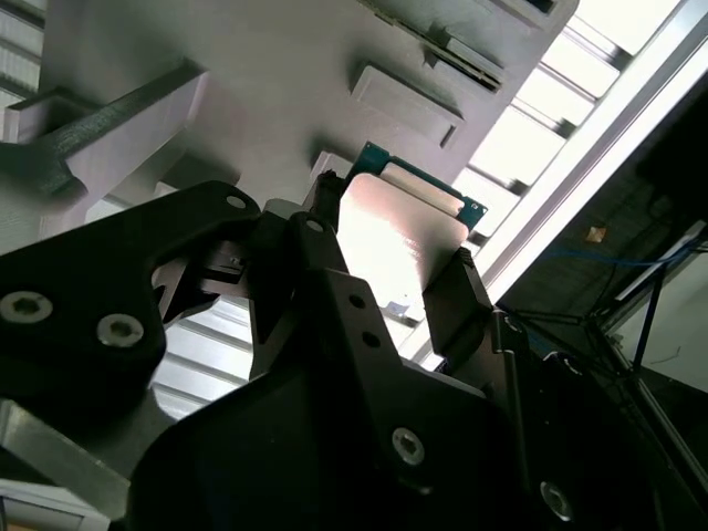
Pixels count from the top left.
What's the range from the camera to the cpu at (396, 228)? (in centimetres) 14.8
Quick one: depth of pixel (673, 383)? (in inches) 57.0
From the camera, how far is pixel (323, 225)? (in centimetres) 11.9
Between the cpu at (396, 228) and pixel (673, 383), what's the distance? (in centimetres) 172.6
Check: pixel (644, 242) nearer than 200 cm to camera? yes
